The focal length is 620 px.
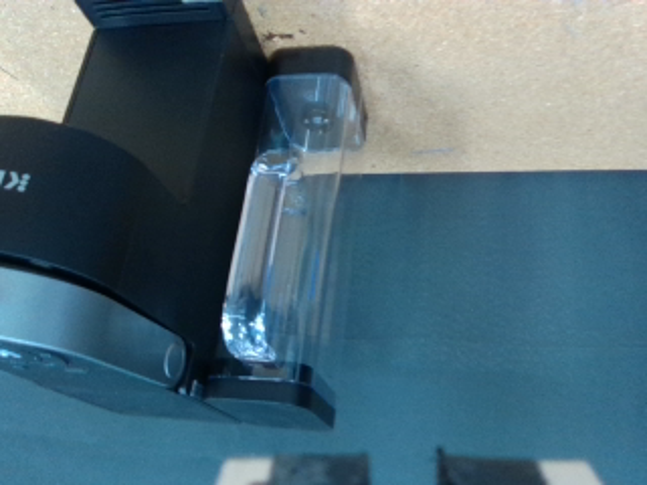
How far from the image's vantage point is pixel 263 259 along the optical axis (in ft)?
1.360

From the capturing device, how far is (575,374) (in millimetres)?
593

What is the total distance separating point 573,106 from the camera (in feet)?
1.873

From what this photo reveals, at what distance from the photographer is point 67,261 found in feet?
1.016

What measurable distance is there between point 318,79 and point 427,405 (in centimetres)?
32.6

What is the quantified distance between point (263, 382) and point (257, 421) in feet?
0.293

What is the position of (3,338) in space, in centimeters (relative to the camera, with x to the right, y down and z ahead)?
(-15.2, 4.5, 28.6)

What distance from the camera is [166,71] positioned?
466 millimetres

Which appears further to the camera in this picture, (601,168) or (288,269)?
(601,168)

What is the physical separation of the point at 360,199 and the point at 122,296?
16.13 inches

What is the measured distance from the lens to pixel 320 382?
0.451 m

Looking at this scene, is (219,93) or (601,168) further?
(601,168)

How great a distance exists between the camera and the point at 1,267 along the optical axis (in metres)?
0.293

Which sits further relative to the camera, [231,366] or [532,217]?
[532,217]

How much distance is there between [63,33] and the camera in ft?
1.830

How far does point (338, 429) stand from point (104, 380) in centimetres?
28.9

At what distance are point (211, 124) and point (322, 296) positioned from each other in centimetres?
14.8

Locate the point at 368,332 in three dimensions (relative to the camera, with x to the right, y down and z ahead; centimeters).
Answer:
(3.7, 9.5, 64.6)

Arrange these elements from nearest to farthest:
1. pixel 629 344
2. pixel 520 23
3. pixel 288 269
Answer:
pixel 288 269
pixel 520 23
pixel 629 344

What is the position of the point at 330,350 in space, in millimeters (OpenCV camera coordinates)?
(-3, 87, 492)

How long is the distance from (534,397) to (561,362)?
0.043 meters

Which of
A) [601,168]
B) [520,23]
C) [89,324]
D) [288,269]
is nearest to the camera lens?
[89,324]

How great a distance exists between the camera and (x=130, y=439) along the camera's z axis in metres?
0.647
